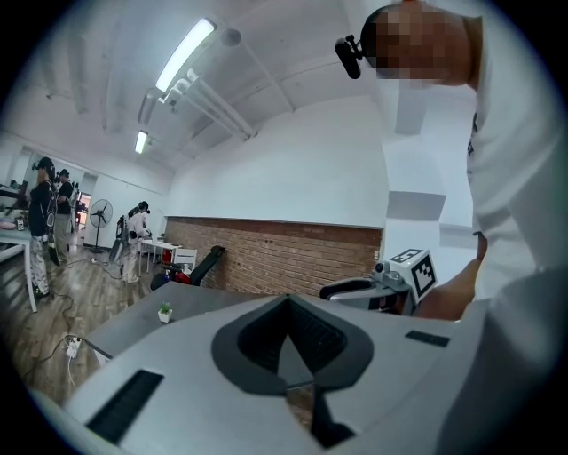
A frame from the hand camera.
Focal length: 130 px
the spot at (165,276) depth from viewpoint:
4.5 ft
the spot at (370,121) depth from viewpoint:
3.4 ft
the spot at (294,144) depth from viewpoint:
4.7 ft
the spot at (280,111) depth from viewpoint:
5.5 ft
the spot at (299,320) depth from viewpoint:
0.3 ft
